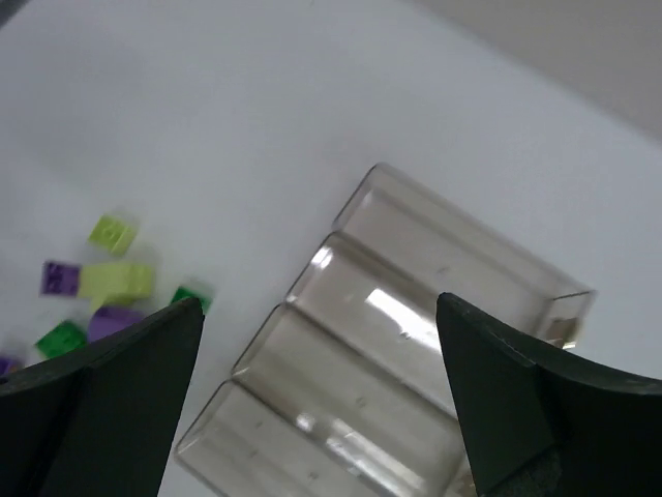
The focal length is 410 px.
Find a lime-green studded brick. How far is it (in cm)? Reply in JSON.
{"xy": [111, 233], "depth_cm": 41.7}
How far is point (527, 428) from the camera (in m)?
0.079
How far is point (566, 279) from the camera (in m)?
0.417
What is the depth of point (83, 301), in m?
0.420
